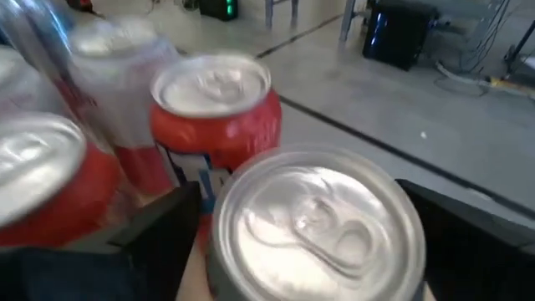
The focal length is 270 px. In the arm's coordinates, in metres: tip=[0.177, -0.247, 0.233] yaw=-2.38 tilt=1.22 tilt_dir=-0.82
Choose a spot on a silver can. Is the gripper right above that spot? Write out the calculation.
Silver can: at (318, 226)
Spot straight below the gripper: (293, 199)
Error right in the image ≈ 0.003 m
Error up in the image ≈ -0.024 m
Image right, in the arm's axes = (cos(yaw), sin(yaw)) = (cos(-2.38), sin(-2.38)) = (-0.724, -0.690)
Image up, in the arm's axes = (-sin(yaw), cos(yaw)) = (0.690, -0.724)
Move = error right × image right + error up × image up = 0.003 × (-0.724, -0.690) + (-0.024) × (0.690, -0.724) = (-0.019, 0.015) m
Target = tip + move = (0.177, -0.247) + (-0.019, 0.015) = (0.158, -0.232) m
Distance to move = √((-0.019)² + 0.015²) = 0.024 m
Lined up (within 0.02 m)? 0.024 ≥ 0.02, so no
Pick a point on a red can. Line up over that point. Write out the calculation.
Red can: at (219, 118)
Spot straight below the gripper: (293, 199)
Error right in the image ≈ -0.031 m
Error up in the image ≈ 0.025 m
Image right, in the arm's axes = (cos(yaw), sin(yaw)) = (cos(-2.38), sin(-2.38)) = (-0.724, -0.690)
Image up, in the arm's axes = (-sin(yaw), cos(yaw)) = (0.690, -0.724)
Move = error right × image right + error up × image up = -0.031 × (-0.724, -0.690) + 0.025 × (0.690, -0.724) = (0.040, 0.003) m
Target = tip + move = (0.177, -0.247) + (0.040, 0.003) = (0.217, -0.244) m
Distance to move = √(0.040² + 0.003²) = 0.040 m
Lined up before moving (within 0.02 m)? 0.040 ≥ 0.02, so no
